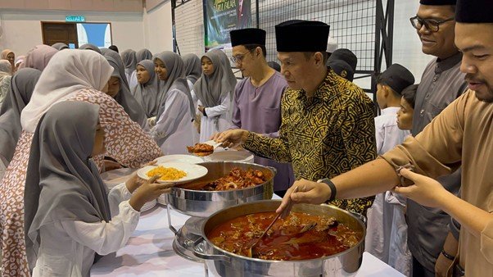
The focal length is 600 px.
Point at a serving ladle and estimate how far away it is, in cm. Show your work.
Location: (270, 224)
Edges: (248, 256), (297, 187)
Size in pixels = sqrt((297 - 248)^2 + (256 - 187)^2) = 85 px
Actual size ≈ 22.7 cm
Depth = focal length * actual size / size in pixels = 600 * 22.7 / 85 = 160.2 cm
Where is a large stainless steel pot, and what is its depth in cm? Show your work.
Location: (219, 197)
Edges: (169, 202), (273, 176)
Size in pixels = sqrt((273 - 169)^2 + (202 - 176)^2) = 107 px
Actual size ≈ 35.1 cm
Depth = focal length * actual size / size in pixels = 600 * 35.1 / 107 = 196.8 cm
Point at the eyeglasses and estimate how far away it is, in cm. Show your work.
Location: (428, 23)
Edges: (411, 23), (454, 19)
Size in pixels = sqrt((454 - 411)^2 + (23 - 19)^2) = 43 px
Actual size ≈ 15.3 cm
Depth = focal length * actual size / size in pixels = 600 * 15.3 / 43 = 213.5 cm
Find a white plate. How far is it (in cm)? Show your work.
Location: (178, 165)
Edges: (137, 171), (206, 171)
Size in pixels = 206 - 137 = 69 px
Actual size ≈ 25.9 cm
Depth = focal length * actual size / size in pixels = 600 * 25.9 / 69 = 225.2 cm
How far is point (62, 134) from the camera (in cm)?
205.3
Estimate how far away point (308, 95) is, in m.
2.338
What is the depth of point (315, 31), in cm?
230.5
